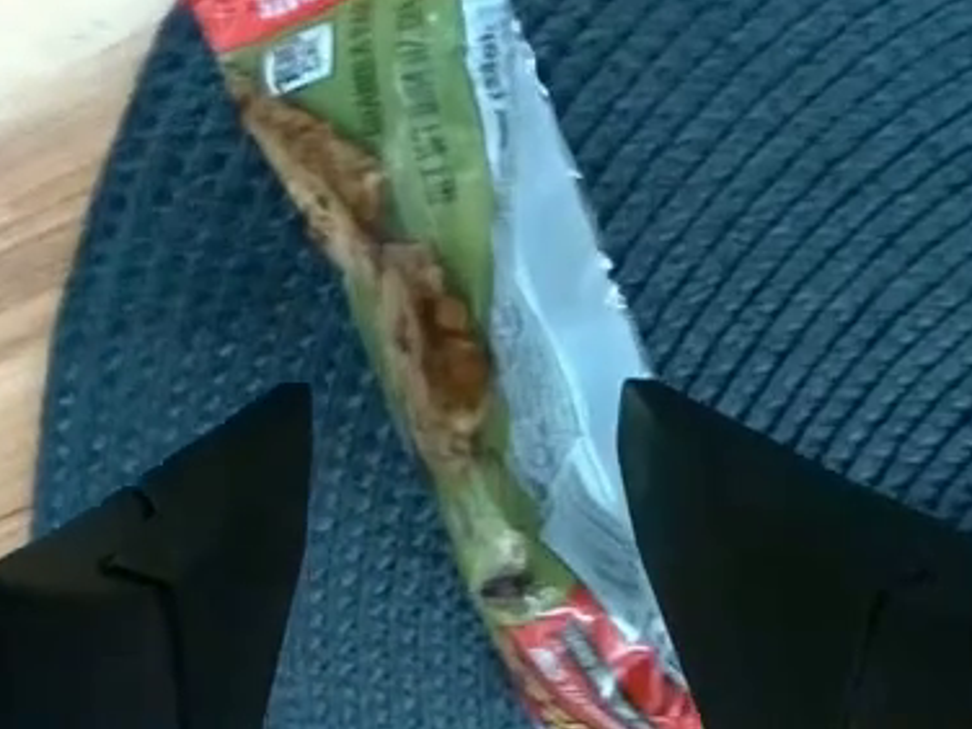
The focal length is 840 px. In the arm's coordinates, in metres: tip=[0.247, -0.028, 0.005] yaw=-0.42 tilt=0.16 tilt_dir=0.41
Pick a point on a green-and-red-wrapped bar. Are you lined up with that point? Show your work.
Green-and-red-wrapped bar: pixel (417, 246)
Going straight down, the gripper lands at: (474, 422)
Gap right in the image ≈ -0.007 m
Gap up in the image ≈ 0.023 m
Image right, in the arm's axes = (cos(yaw), sin(yaw)) = (cos(-0.42), sin(-0.42)) = (0.913, -0.408)
Image up, in the arm's axes = (-sin(yaw), cos(yaw)) = (0.408, 0.913)
Move = gap right · image right + gap up · image up = -0.007 · (0.913, -0.408) + 0.023 · (0.408, 0.913) = (0.003, 0.024) m
Target = tip + move = (0.247, -0.028) + (0.003, 0.024) = (0.250, -0.004) m
Distance to move = √(0.003² + 0.024²) = 0.024 m
Lined up (within 0.02 m)? 0.024 ≥ 0.02, so no
